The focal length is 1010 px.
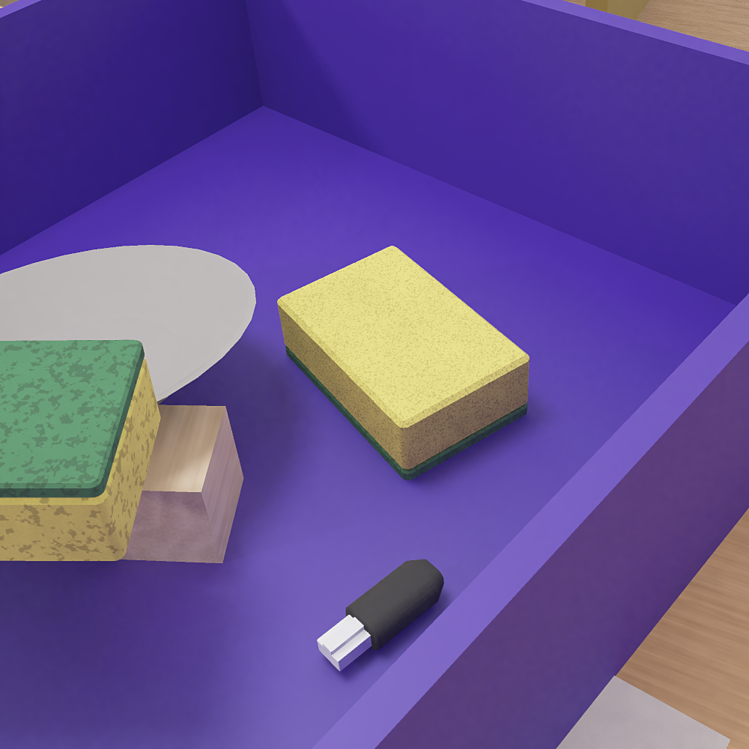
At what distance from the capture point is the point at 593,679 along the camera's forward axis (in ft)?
1.07

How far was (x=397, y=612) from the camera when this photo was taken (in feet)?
1.16

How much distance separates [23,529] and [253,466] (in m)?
0.15

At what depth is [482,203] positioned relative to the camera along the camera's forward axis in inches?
21.67

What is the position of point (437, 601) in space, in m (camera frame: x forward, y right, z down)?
(0.365, 0.023, 0.082)

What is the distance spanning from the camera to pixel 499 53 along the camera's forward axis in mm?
488

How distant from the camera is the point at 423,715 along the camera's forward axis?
0.22 m

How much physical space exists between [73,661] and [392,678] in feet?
0.61

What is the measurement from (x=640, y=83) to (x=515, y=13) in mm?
70

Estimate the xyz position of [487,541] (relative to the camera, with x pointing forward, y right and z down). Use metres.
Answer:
(0.387, 0.043, 0.064)

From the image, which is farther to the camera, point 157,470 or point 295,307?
point 295,307

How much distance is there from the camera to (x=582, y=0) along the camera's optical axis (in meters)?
2.46

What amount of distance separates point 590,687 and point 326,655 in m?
0.09

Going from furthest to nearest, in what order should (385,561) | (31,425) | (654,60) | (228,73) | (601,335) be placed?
(228,73) > (601,335) > (654,60) > (385,561) > (31,425)

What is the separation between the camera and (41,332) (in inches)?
17.68

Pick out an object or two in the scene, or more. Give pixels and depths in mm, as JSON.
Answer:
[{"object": "block", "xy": [188, 488], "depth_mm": 361}]

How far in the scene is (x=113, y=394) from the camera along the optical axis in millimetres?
300

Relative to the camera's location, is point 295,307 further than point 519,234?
No
